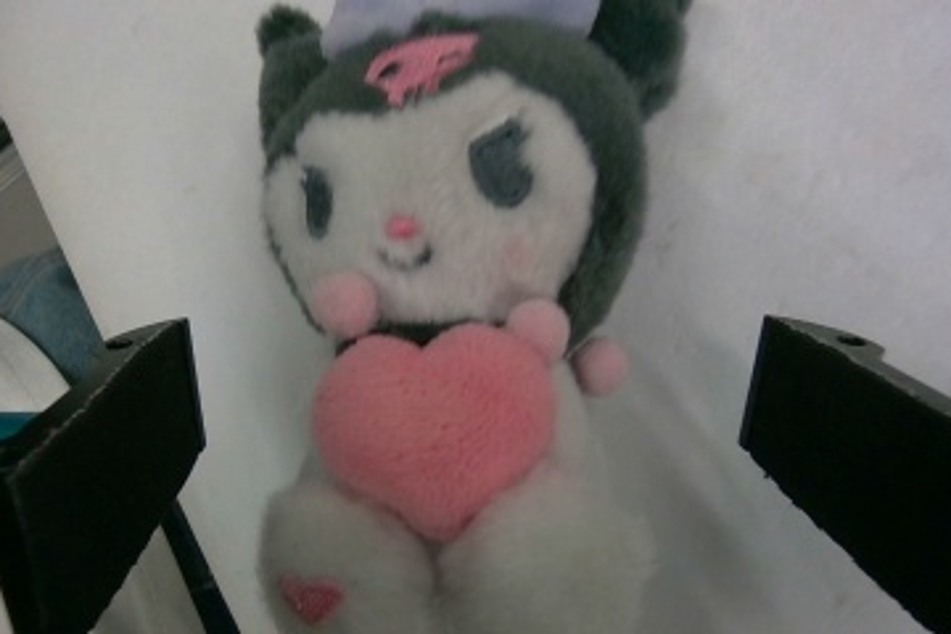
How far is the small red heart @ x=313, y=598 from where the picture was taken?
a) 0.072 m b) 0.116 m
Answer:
a
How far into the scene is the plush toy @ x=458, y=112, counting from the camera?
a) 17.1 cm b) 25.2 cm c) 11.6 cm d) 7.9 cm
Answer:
d
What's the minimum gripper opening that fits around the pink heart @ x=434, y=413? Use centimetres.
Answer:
2.8 cm
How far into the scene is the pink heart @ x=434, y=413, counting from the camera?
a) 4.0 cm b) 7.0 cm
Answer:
b
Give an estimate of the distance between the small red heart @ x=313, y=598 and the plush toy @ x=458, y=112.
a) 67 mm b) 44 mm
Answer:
a
